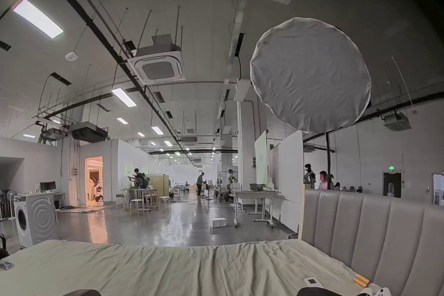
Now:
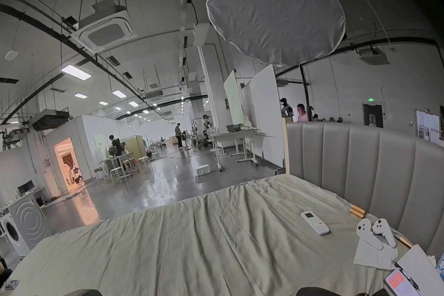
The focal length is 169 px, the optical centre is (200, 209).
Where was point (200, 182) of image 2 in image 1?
[214, 234]
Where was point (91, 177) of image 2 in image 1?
[111, 200]
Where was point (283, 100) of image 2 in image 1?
[307, 166]
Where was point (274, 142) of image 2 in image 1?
[292, 207]
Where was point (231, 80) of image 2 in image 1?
[262, 140]
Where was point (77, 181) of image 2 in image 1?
[97, 199]
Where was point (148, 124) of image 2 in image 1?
[177, 166]
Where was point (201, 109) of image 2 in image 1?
[229, 163]
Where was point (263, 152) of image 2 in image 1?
[280, 215]
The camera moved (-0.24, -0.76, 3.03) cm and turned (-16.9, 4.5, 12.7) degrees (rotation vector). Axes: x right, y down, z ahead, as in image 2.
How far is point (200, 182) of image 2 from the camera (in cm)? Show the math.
Match in image 1: (214, 234)
Lens distortion: small
Corrected for the turn = (214, 234) rotated by (16.9, -4.5, -12.7) degrees = (200, 182)
Shift in x = 200 - 200 = 0 px, too small to triangulate
Depth: about 297.4 cm
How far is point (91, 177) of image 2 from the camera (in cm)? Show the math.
Match in image 1: (111, 200)
Lens distortion: too large to triangulate
Depth: about 609.5 cm
